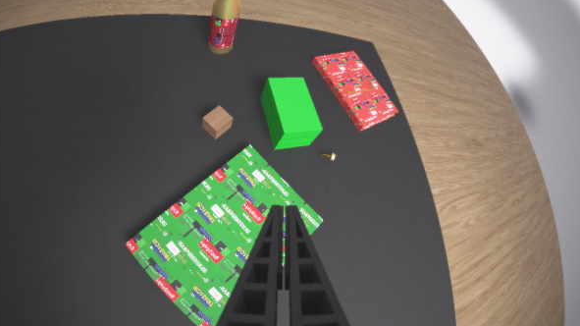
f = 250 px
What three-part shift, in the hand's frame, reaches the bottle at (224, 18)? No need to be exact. Left: 10 cm; up: 12 cm; forward: 33 cm.
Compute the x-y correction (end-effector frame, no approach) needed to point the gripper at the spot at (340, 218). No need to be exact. Right: 8 cm; down: 18 cm.
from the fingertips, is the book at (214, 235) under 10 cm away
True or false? False.
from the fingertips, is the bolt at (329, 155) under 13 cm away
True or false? False.
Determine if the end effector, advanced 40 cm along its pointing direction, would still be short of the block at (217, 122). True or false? False.
